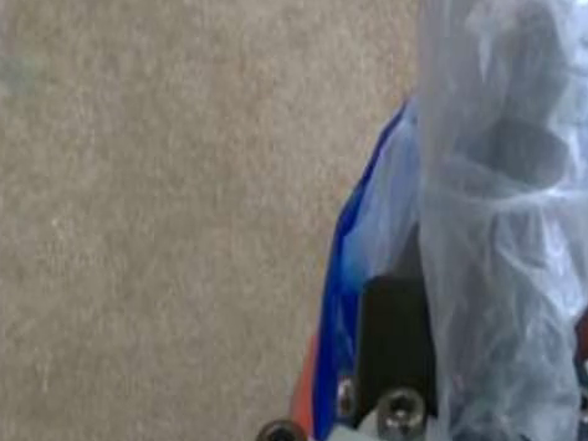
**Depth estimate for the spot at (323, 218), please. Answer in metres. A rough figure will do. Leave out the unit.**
0.53

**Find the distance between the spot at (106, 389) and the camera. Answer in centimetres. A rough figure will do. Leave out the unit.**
44

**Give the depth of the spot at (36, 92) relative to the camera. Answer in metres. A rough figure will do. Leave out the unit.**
0.52

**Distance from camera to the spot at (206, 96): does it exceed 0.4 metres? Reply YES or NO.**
YES

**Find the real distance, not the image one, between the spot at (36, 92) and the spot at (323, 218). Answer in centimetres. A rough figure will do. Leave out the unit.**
24

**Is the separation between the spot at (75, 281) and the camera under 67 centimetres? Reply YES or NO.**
YES

